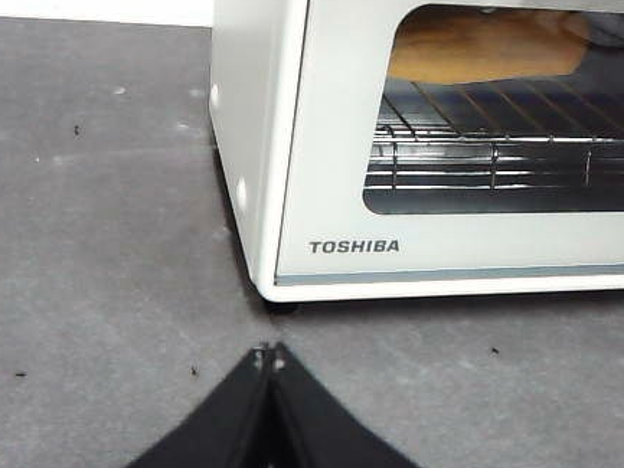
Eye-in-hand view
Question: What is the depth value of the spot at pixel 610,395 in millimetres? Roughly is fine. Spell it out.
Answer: Three hundred six millimetres.

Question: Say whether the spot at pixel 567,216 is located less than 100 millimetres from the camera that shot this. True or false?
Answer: False.

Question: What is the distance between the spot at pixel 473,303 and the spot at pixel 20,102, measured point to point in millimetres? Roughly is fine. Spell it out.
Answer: Three hundred sixty millimetres.

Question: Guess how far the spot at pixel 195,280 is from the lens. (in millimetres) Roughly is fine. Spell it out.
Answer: Three hundred thirty-five millimetres.

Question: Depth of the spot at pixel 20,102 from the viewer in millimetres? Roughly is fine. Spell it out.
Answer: Four hundred eighty-five millimetres.

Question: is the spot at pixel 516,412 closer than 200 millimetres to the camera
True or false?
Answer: False.

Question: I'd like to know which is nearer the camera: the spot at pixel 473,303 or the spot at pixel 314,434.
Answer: The spot at pixel 314,434.

